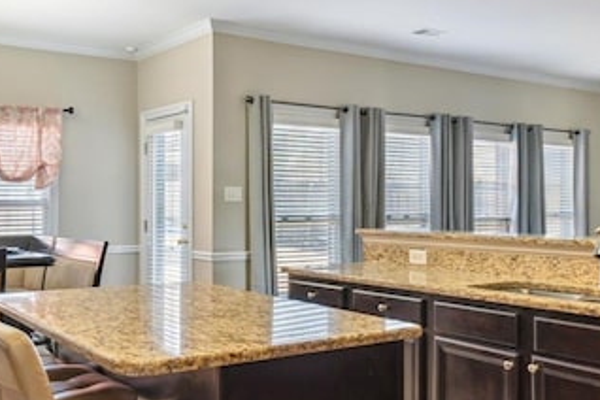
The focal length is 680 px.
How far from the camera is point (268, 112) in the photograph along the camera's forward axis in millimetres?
5509

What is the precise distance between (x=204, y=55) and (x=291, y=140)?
3.36ft

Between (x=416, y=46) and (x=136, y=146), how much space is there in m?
2.70

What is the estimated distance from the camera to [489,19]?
550 centimetres

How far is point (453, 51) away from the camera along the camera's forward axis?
6629 mm

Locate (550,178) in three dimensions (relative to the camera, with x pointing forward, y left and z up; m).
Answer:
(8.00, -2.77, 0.24)

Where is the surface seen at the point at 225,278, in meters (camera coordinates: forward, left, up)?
(5.34, 0.59, -0.62)

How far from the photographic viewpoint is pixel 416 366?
10.1 ft

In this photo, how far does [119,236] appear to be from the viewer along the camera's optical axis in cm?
614

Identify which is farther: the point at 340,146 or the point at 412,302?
the point at 340,146

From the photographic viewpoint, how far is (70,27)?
5313 mm

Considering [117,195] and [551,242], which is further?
[117,195]

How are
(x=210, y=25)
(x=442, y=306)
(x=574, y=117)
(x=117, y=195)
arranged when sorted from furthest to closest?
(x=574, y=117) → (x=117, y=195) → (x=210, y=25) → (x=442, y=306)

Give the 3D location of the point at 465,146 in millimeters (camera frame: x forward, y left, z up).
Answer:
(6944, -1601, 527)

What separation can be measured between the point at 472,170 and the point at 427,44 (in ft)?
4.74

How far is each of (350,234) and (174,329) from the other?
4.12 m

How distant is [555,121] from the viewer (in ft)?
26.3

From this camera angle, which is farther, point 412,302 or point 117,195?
point 117,195

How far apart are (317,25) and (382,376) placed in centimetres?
396

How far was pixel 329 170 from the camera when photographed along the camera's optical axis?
5999mm

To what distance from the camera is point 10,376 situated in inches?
58.5

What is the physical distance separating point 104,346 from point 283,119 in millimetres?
4204

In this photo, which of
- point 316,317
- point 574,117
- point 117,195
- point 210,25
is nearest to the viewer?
point 316,317
